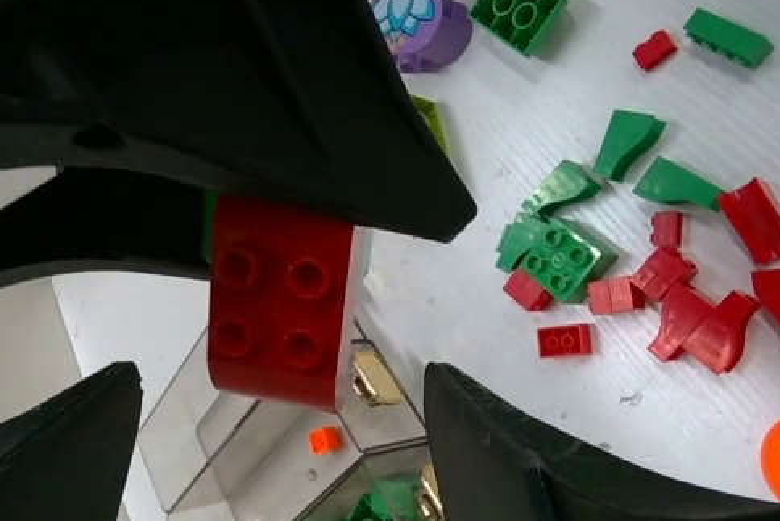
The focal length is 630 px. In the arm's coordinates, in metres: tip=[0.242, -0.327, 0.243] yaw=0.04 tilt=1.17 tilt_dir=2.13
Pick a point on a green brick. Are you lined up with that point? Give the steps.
Green brick: at (516, 8)
Where the gripper would land, going straight down: (276, 377)
Error right in the image ≈ -0.054 m, ignoring height (the point only appears right of the landing spot because of the viewpoint)
Error up in the image ≈ 0.181 m
Image right, in the arm's axes = (cos(yaw), sin(yaw)) = (cos(0.04), sin(0.04)) = (0.999, 0.040)
Image up, in the arm's axes = (-sin(yaw), cos(yaw)) = (-0.040, 0.999)
Move = error right × image right + error up × image up = -0.054 × (0.999, 0.040) + 0.181 × (-0.040, 0.999) = (-0.061, 0.179) m
Goal = tip + move = (0.242, -0.327) + (-0.061, 0.179) = (0.181, -0.148) m
Length of the move = √((-0.061)² + 0.179²) = 0.189 m
Lined up (within 0.02 m)? 0.189 ≥ 0.02, so no
